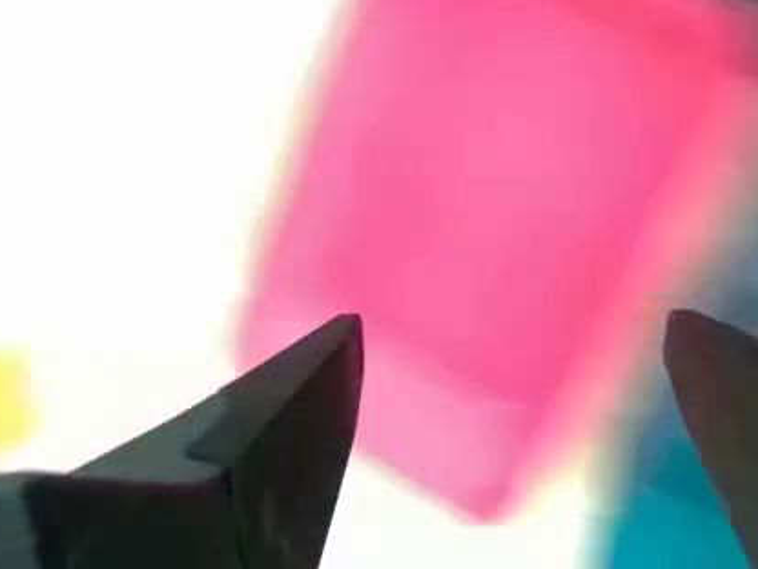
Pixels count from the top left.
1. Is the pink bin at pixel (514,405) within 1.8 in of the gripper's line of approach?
No
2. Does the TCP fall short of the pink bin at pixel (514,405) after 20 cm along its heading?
No
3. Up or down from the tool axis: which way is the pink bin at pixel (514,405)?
Down
